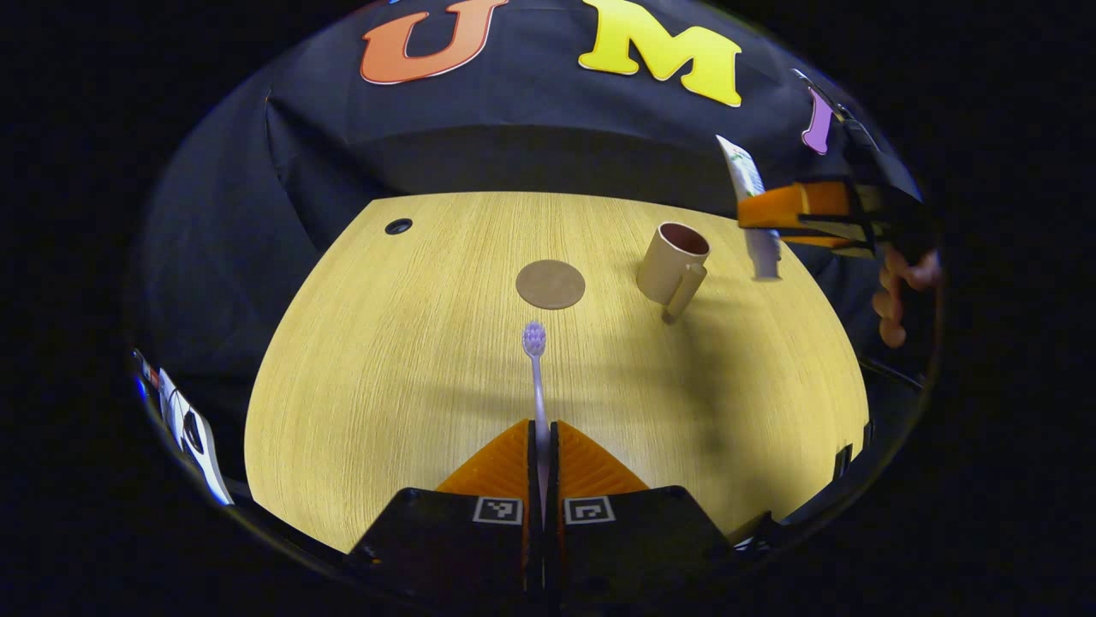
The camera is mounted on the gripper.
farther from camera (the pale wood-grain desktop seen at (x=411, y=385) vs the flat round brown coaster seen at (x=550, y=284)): The flat round brown coaster.
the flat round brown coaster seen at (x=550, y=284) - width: 91 millimetres.
